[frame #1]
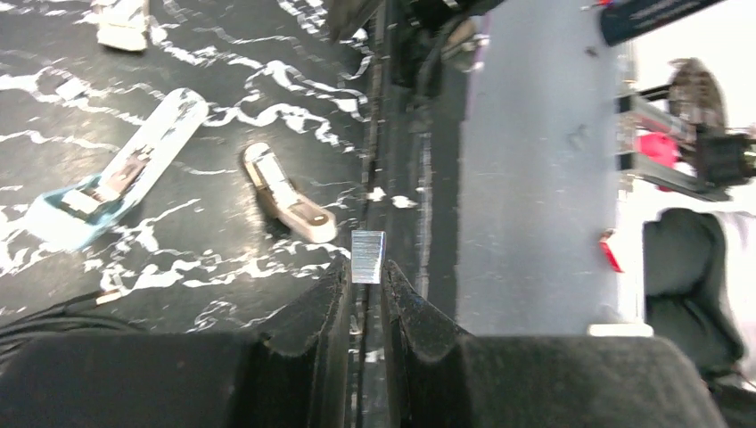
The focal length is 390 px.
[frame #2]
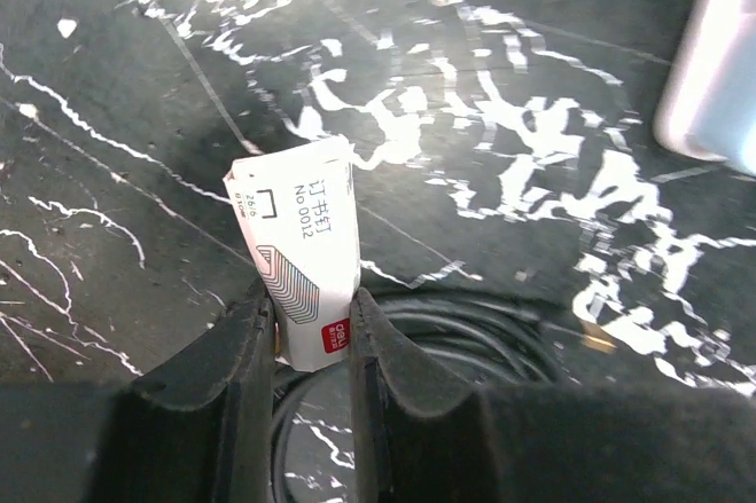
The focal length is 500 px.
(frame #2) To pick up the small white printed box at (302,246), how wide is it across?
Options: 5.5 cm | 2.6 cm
2.6 cm
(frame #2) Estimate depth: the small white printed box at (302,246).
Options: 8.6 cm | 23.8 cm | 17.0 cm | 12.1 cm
12.1 cm
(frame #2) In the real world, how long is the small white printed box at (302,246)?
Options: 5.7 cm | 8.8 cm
5.7 cm
